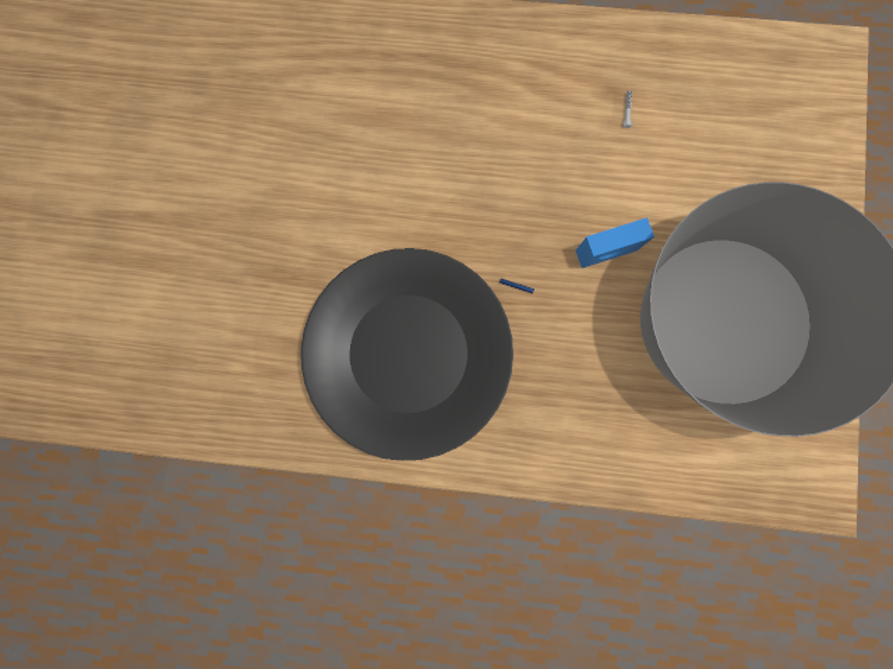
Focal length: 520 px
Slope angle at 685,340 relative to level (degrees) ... 0 degrees
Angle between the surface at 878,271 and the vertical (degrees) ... 13 degrees
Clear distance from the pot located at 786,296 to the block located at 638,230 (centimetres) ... 1.6 centimetres
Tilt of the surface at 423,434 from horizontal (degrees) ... 23 degrees
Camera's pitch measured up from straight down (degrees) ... 6 degrees
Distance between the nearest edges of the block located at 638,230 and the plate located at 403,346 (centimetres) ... 9.7 centimetres
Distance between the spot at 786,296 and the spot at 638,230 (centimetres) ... 18.3 centimetres
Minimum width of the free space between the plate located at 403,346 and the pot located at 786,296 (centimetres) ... 12.8 centimetres
